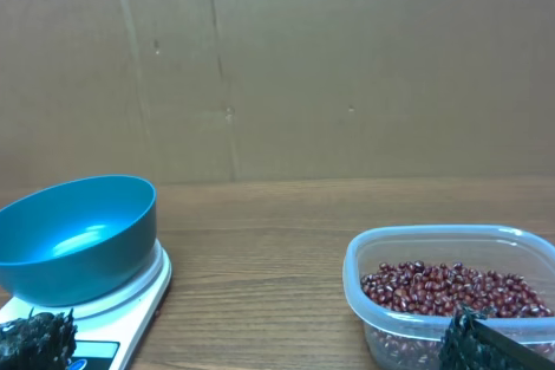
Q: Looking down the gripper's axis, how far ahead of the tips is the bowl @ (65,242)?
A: 29.2 cm
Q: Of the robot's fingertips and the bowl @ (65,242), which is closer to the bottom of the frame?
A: the robot's fingertips
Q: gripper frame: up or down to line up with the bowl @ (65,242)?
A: down
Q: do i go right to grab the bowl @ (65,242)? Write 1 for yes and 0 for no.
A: 0
